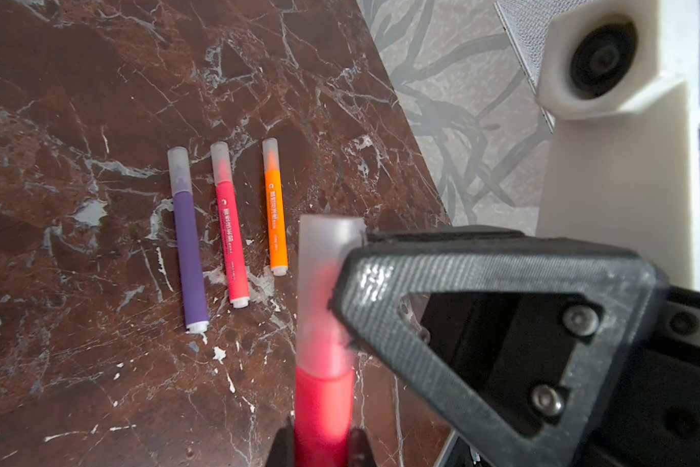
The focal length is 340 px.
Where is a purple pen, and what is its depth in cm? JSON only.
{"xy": [189, 259], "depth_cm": 25.0}
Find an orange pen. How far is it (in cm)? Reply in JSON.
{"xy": [271, 154], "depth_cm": 34.5}
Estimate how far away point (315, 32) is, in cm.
50.6
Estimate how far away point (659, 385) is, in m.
0.09
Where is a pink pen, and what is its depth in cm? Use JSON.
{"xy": [237, 282], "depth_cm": 27.2}
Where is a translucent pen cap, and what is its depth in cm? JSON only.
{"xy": [179, 171], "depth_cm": 26.6}
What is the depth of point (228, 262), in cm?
27.7
